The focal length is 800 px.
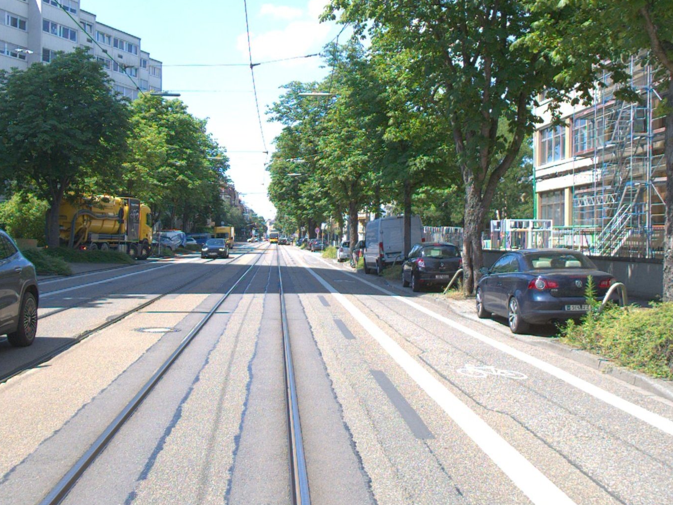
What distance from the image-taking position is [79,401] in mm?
7278

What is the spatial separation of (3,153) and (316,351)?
34.7 meters

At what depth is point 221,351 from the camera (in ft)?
34.8

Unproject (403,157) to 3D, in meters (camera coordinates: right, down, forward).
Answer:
(2.47, -3.36, 29.81)

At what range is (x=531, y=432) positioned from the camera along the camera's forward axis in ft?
21.6

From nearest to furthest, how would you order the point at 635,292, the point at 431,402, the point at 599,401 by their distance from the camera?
the point at 431,402 < the point at 599,401 < the point at 635,292

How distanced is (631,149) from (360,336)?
3308 centimetres

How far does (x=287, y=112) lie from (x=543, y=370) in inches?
1727

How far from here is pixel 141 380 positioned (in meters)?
8.39

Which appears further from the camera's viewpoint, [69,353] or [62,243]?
[62,243]

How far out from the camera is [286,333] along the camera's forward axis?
43.1 ft

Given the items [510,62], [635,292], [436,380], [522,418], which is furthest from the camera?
[510,62]

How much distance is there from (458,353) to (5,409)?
618 cm

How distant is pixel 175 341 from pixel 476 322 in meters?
7.04

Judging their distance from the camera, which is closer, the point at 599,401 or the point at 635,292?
the point at 599,401

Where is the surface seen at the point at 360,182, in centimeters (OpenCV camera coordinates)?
(142, -387, 4627)

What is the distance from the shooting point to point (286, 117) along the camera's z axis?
52031 millimetres

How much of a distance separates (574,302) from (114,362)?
7.70 meters

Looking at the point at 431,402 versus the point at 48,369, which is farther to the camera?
the point at 48,369

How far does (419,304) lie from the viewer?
20.0m

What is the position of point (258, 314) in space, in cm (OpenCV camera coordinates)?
(-155, 117, 1586)

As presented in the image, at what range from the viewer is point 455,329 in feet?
46.9

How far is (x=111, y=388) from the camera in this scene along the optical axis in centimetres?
790
